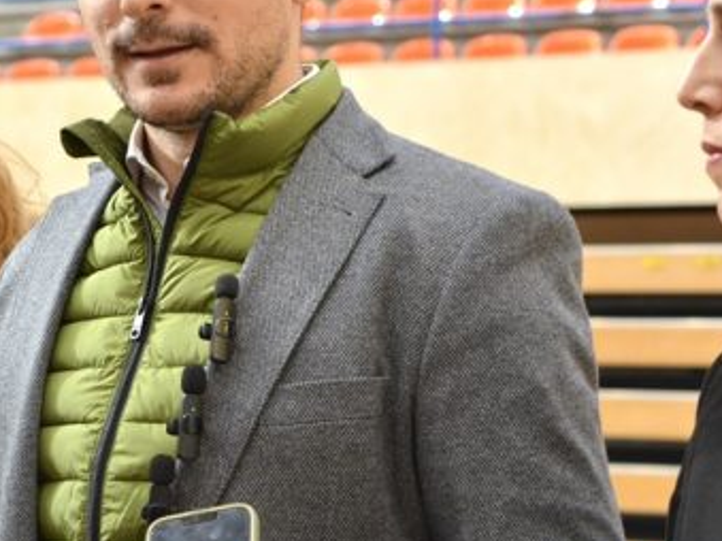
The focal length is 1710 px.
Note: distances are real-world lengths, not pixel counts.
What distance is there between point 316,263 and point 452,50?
6.53m

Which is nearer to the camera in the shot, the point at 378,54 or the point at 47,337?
the point at 47,337

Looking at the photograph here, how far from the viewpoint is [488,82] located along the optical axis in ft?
20.9

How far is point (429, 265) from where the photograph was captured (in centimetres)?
152

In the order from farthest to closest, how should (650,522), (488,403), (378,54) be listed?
(378,54) > (650,522) > (488,403)

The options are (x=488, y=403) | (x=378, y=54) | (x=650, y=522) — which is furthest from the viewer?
(x=378, y=54)

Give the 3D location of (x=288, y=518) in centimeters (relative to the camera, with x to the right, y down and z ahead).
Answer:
(-6, 21, 148)

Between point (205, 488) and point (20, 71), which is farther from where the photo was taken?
point (20, 71)

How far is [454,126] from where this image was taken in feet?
21.0

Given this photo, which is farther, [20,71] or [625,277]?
[20,71]

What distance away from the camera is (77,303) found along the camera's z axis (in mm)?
1701

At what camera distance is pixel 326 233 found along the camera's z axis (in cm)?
156

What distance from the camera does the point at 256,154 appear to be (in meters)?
1.60

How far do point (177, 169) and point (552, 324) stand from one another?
0.41 metres

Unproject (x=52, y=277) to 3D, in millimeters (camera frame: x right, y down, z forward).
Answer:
(-312, 8, 1726)

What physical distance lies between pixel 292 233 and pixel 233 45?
0.19 metres

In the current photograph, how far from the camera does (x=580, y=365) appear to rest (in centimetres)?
153

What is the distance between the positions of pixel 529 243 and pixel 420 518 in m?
0.26

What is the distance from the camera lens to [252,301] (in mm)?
1540

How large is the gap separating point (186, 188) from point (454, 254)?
0.27 meters

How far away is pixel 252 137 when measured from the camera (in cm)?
158

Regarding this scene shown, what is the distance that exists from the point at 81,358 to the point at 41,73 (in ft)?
22.9

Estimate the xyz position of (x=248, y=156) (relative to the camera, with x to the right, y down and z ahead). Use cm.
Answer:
(-11, -11, 160)
